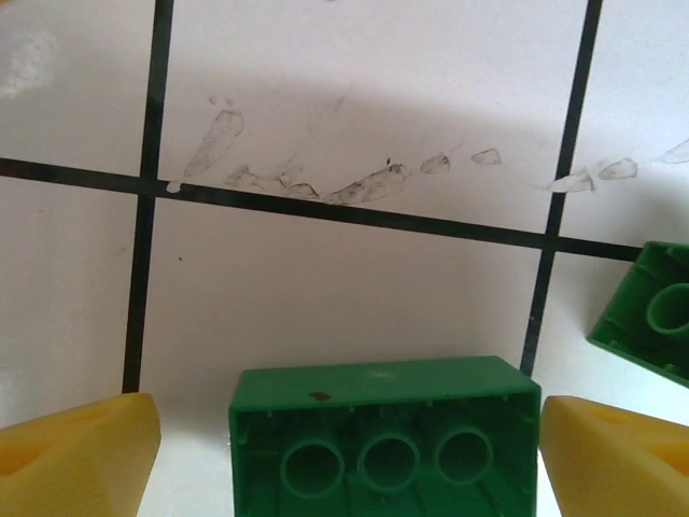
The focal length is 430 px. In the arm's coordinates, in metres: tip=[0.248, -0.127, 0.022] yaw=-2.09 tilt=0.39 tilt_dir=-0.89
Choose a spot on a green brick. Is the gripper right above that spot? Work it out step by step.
Green brick: pixel (382, 436)
Where the gripper would land: (348, 416)
Gap right in the image ≈ 0.005 m
Gap up in the image ≈ -0.001 m
Image right, in the arm's axes = (cos(yaw), sin(yaw)) = (cos(-2.09), sin(-2.09)) = (-0.496, -0.868)
Image up, in the arm's axes = (-sin(yaw), cos(yaw)) = (0.868, -0.496)
Move = gap right × image right + gap up × image up = 0.005 × (-0.496, -0.868) + (-0.001) × (0.868, -0.496) = (-0.003, -0.004) m
New position = tip + move = (0.248, -0.127) + (-0.003, -0.004) = (0.245, -0.131) m
Length of the move = √((-0.003)² + (-0.004)²) = 0.005 m
Lined up (within 0.02 m)? 0.005 < 0.02, so yes
